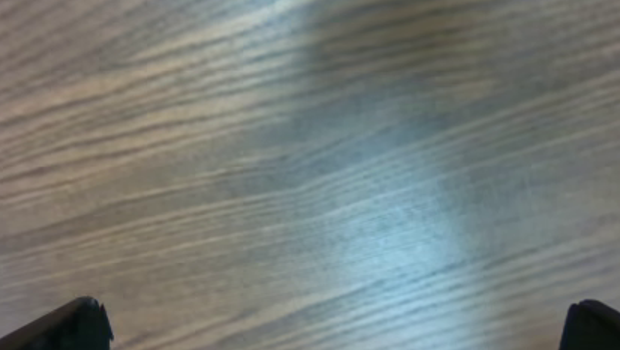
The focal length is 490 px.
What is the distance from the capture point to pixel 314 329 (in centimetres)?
30.7

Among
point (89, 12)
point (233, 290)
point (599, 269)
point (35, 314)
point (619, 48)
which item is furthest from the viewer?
point (35, 314)

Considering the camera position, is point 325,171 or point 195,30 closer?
point 195,30

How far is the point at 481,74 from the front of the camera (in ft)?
0.725

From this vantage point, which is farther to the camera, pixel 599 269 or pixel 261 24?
pixel 599 269

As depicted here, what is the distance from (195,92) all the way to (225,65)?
0.071ft

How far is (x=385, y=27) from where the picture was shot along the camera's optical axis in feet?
0.713

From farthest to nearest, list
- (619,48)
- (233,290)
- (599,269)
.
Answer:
(233,290)
(599,269)
(619,48)

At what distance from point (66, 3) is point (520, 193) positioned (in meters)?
0.242

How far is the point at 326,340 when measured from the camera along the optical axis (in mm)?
310

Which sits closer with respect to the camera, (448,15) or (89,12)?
(448,15)

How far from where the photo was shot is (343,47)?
0.224 m

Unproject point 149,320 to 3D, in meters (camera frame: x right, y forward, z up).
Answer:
(-0.102, 0.322, -0.093)

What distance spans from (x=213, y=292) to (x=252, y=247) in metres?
0.044

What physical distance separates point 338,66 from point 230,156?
2.97 inches

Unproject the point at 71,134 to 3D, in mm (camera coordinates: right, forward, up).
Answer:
(-127, 266, 22)

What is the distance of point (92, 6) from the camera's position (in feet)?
0.761

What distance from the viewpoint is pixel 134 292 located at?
1.023 feet

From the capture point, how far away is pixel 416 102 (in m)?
0.232

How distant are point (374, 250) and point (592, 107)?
13.3cm

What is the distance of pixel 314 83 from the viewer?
23.4 centimetres

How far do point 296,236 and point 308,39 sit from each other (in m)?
0.111

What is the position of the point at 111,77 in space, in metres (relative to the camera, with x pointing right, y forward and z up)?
(-0.099, 0.248, 0.049)
